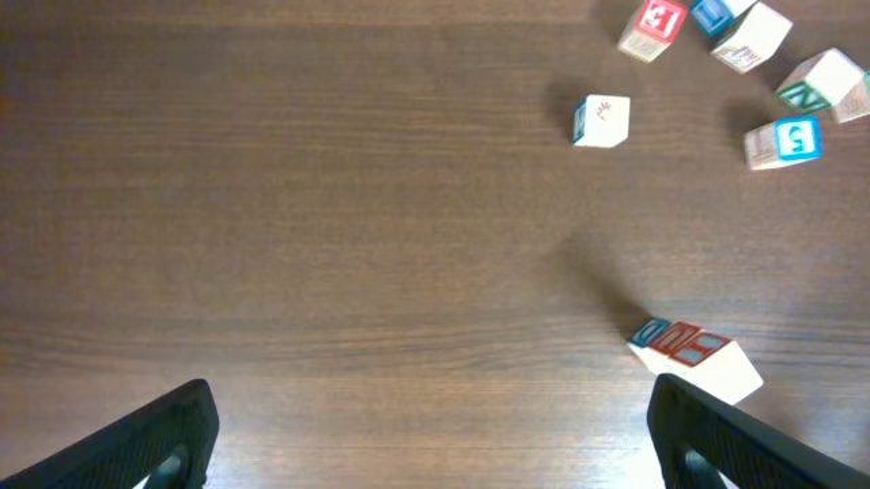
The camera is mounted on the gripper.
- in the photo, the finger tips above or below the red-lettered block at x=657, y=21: Below.
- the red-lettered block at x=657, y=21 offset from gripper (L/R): Right: 162 millimetres.
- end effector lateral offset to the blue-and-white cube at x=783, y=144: Right: 253 millimetres.
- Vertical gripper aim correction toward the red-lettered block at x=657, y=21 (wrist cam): Up.
